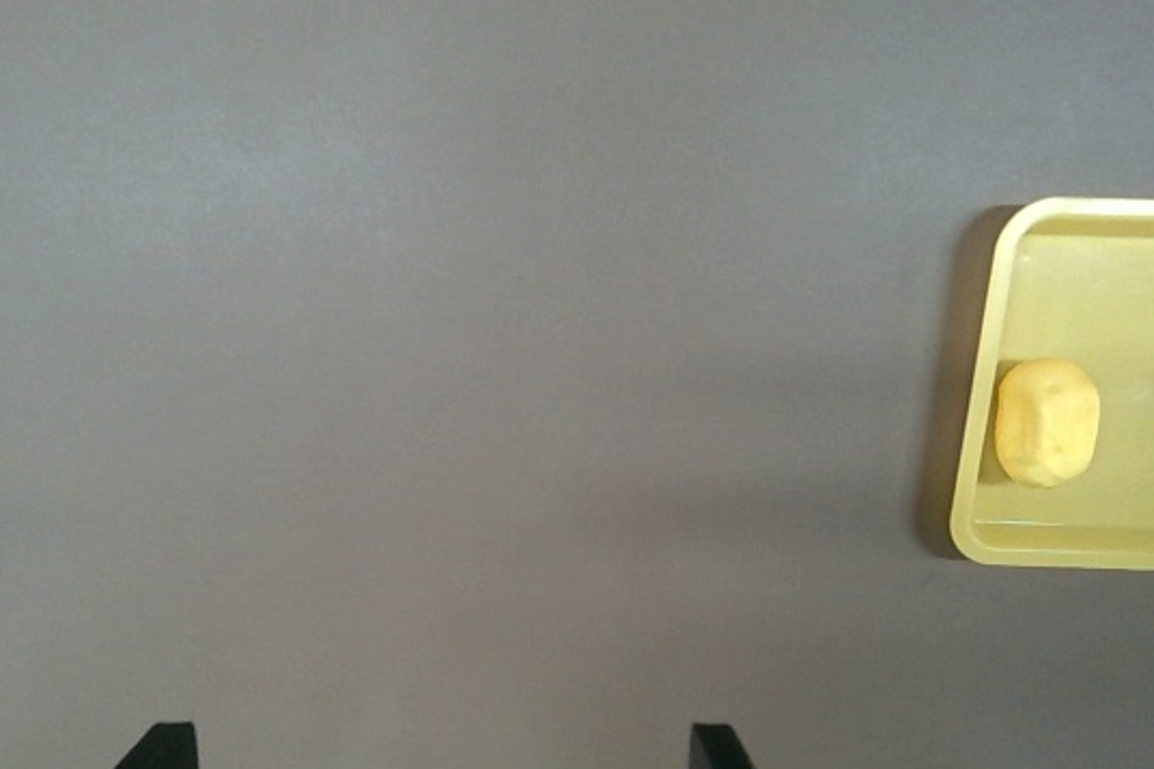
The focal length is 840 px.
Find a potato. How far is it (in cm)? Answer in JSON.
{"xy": [1047, 423], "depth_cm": 56.9}
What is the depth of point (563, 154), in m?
0.574
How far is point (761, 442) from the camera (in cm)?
62.1
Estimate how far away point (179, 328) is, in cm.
60.8
